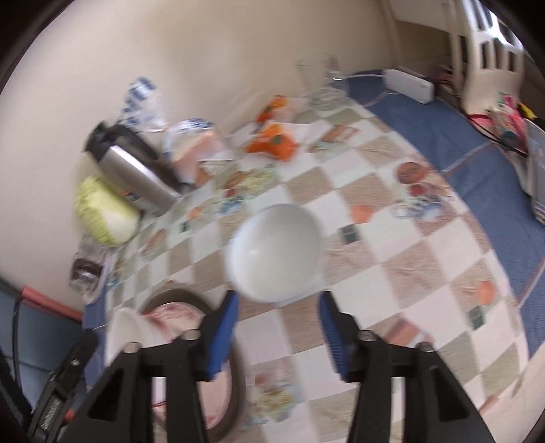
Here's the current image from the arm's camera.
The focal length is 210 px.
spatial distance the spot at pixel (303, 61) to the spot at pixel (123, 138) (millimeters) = 415
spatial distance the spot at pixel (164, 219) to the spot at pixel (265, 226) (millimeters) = 317
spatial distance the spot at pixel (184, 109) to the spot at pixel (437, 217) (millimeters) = 550
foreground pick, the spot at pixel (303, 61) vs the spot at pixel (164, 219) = spot at pixel (303, 61)
